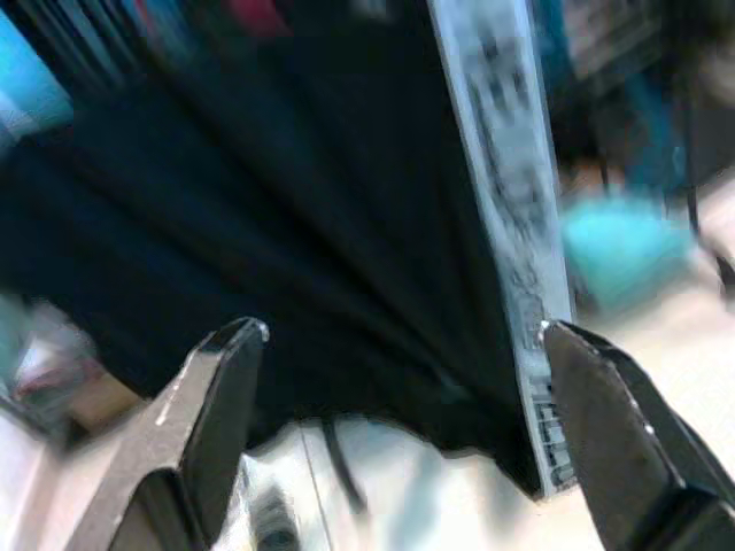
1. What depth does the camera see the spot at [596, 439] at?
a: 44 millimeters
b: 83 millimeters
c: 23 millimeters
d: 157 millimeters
b
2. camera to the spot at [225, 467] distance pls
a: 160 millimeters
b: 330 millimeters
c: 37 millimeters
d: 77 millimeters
d
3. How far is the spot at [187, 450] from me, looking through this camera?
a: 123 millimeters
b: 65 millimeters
b
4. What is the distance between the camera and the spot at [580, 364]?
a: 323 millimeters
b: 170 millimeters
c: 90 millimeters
c
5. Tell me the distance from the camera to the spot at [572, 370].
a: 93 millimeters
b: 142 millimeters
a
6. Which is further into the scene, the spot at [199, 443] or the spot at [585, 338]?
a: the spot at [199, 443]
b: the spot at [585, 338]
b
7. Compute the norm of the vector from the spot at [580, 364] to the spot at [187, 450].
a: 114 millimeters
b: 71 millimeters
b
